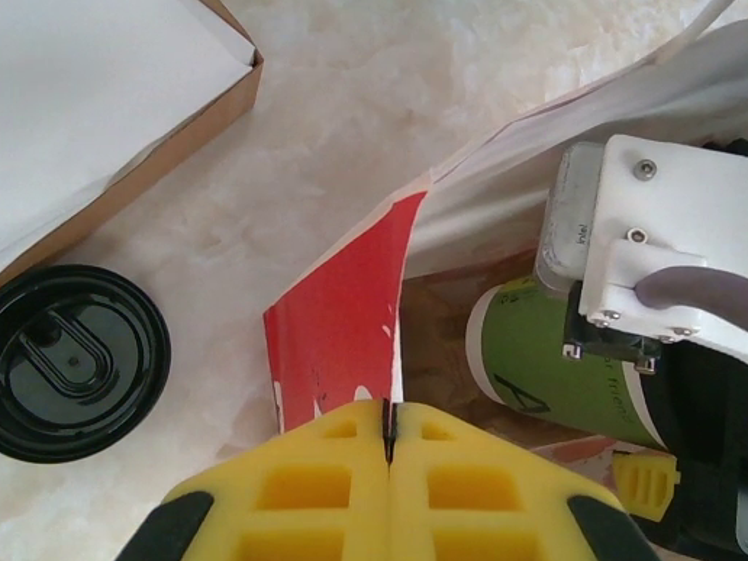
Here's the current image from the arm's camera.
After giving the photo a quarter turn to the left, is the gripper below or above the black lid?
above

Scanning the image from right to left, would you reach the black lid after or before the gripper?
after

